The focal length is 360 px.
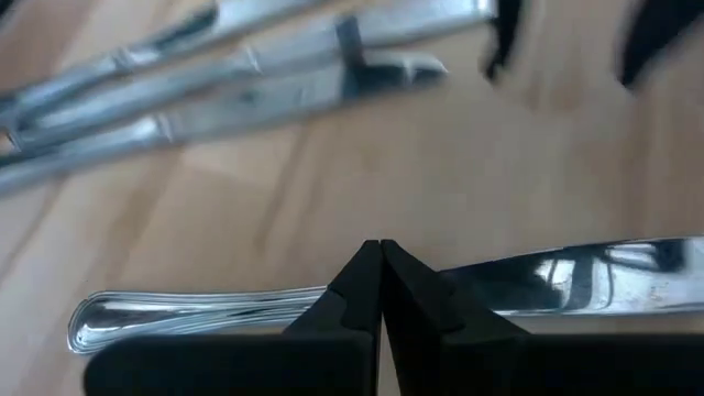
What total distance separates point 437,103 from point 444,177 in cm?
3.2

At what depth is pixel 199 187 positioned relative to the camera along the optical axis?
148 millimetres

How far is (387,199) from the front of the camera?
13.5cm

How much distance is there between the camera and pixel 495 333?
5.8 centimetres

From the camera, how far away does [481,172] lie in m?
0.133

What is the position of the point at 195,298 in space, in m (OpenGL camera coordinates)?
(-0.059, -0.037, -0.133)

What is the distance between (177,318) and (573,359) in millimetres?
133

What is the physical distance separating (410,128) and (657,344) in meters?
0.116

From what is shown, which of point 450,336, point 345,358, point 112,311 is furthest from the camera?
point 112,311

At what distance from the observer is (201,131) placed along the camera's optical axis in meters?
0.156

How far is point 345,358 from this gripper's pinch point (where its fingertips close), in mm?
76

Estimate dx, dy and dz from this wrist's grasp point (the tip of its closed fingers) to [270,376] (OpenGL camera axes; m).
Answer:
(-0.019, 0.001, 0.074)

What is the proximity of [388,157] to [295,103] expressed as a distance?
0.048 m

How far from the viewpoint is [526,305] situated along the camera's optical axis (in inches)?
4.49

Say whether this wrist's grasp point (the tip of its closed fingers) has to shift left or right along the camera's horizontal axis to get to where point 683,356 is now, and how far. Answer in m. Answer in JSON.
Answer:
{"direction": "right", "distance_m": 0.022}

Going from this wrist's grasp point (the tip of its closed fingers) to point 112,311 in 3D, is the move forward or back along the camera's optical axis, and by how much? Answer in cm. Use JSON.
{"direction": "forward", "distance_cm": 2.6}

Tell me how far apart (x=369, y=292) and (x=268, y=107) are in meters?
0.109

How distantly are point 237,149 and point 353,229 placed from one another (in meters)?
0.062

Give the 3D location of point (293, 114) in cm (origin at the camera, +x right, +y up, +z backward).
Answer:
(-2.5, 3.6, -15.3)

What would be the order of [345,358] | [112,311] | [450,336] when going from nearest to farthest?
[345,358], [450,336], [112,311]

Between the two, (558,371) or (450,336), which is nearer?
(558,371)

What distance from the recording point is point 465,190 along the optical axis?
0.431 ft

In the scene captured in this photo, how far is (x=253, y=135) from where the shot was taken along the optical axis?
6.00 inches

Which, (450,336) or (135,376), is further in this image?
(450,336)

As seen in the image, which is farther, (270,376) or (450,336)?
(450,336)

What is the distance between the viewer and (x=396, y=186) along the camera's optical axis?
0.136m

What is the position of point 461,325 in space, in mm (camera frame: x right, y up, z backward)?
(18, -21, -60)
